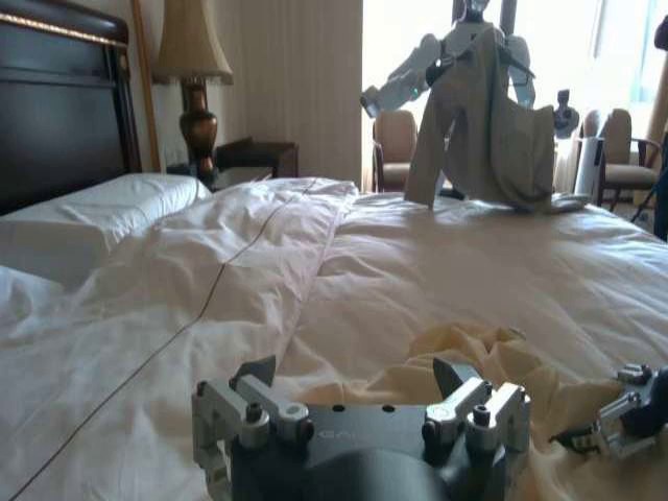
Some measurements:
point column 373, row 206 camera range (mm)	1397
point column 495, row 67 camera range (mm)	1246
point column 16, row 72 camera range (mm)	1145
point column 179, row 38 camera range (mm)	1785
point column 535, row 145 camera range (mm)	1231
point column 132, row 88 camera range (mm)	1694
